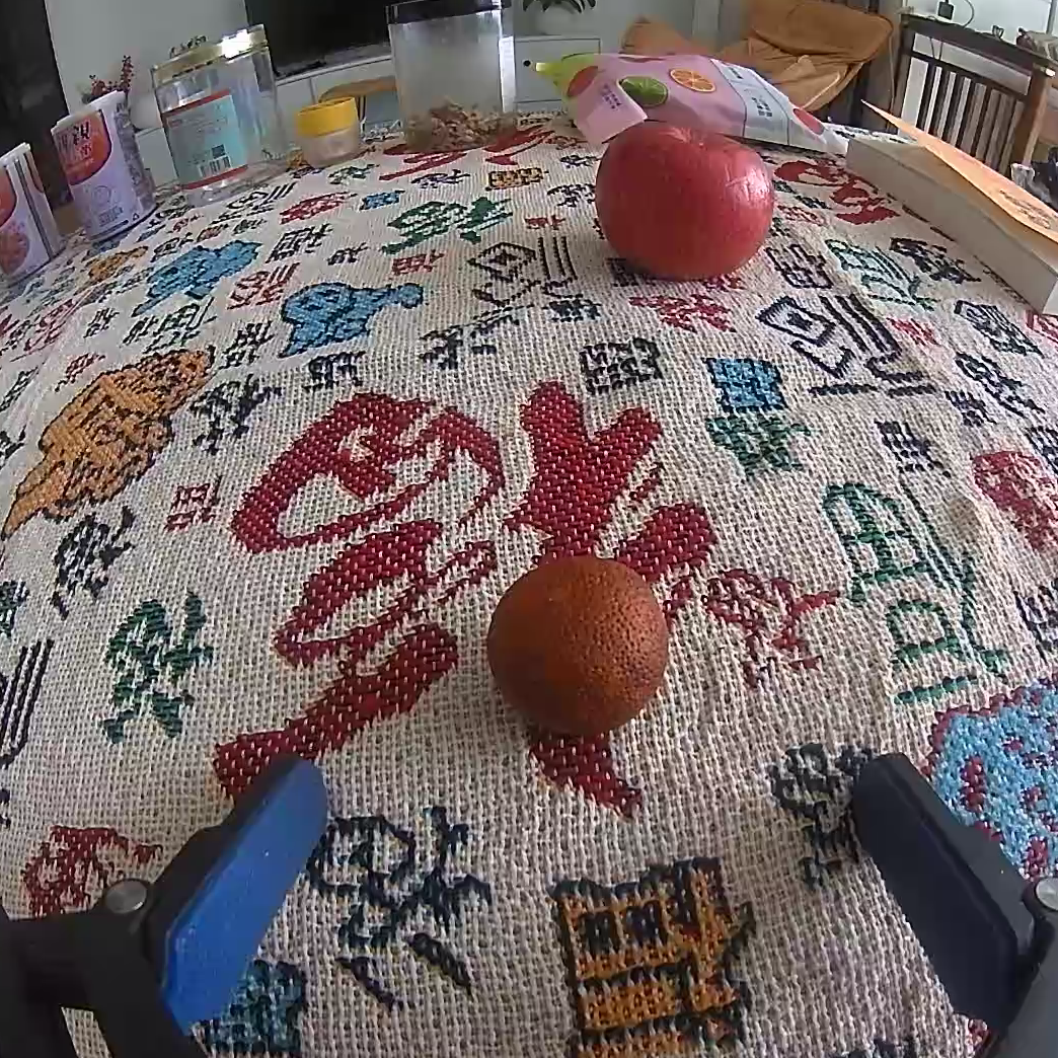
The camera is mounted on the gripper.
| the small orange depth from viewpoint | 0.10 m |
| gripper opening for the small orange | 0.03 m |
